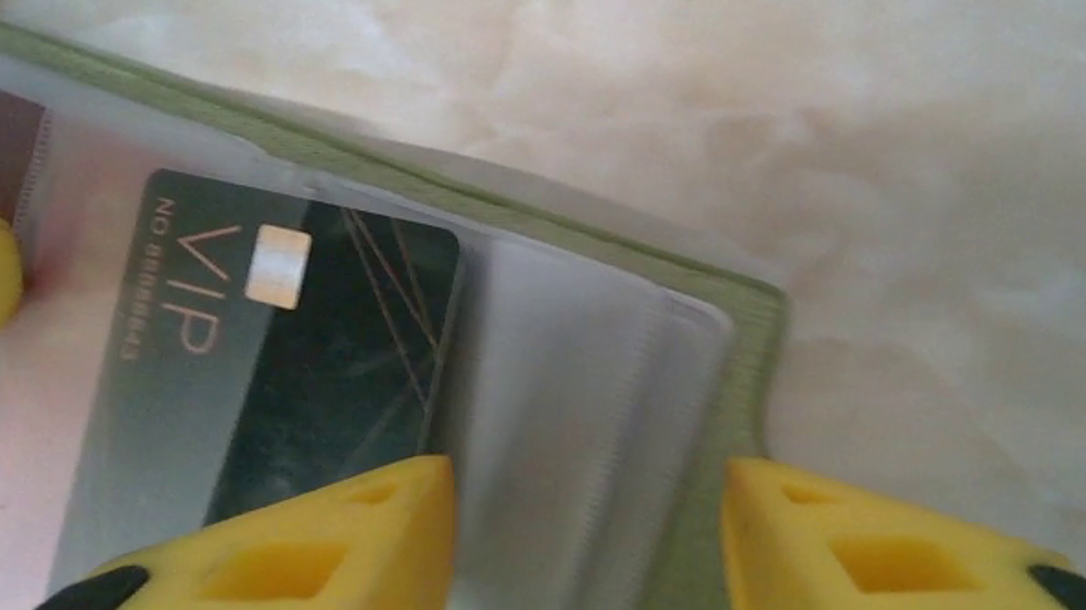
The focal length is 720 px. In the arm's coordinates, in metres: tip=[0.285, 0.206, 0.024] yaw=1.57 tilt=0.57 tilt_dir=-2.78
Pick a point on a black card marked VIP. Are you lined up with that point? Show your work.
Black card marked VIP: pixel (312, 343)
Spot straight below the gripper: (613, 464)
Gap right in the image ≈ -0.041 m
Gap up in the image ≈ 0.019 m
Image right, in the arm's axes = (cos(yaw), sin(yaw)) = (cos(1.57), sin(1.57)) = (0.001, 1.000)
Image up, in the arm's axes = (-sin(yaw), cos(yaw)) = (-1.000, 0.001)
Move = gap right * image right + gap up * image up = -0.041 * (0.001, 1.000) + 0.019 * (-1.000, 0.001) = (-0.019, -0.041) m
Target = tip + move = (0.285, 0.206) + (-0.019, -0.041) = (0.266, 0.165) m
Length of the move = sqrt((-0.019)^2 + (-0.041)^2) = 0.045 m
Lined up (within 0.02 m)? 0.045 >= 0.02, so no
